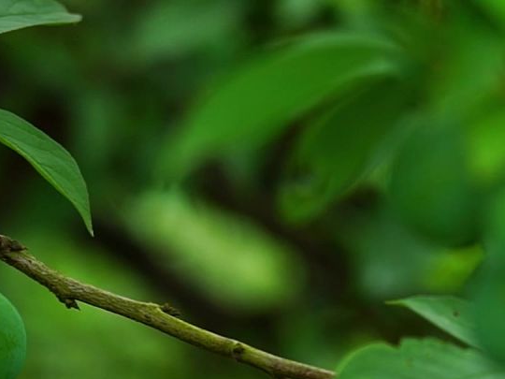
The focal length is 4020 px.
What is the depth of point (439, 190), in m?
0.895
